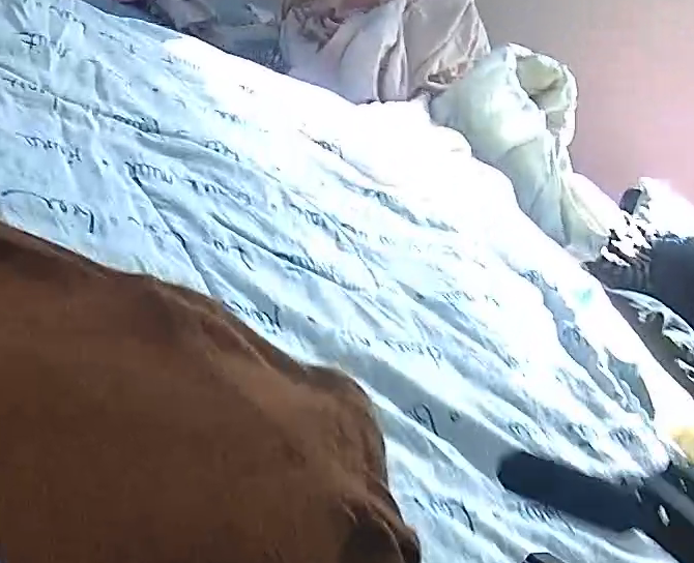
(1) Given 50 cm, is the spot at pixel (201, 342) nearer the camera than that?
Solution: Yes
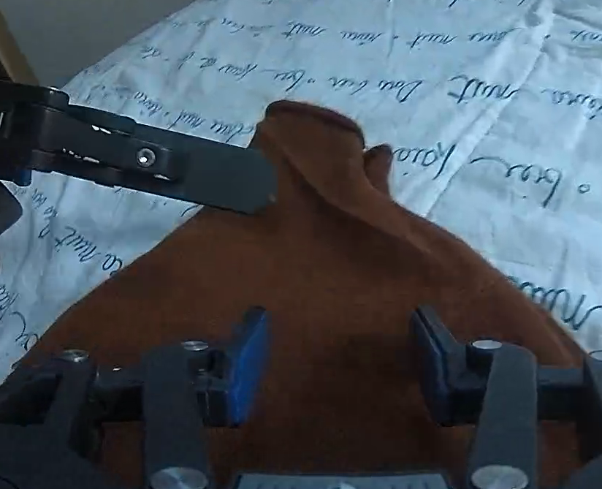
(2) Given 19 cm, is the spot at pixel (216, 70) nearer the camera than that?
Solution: No
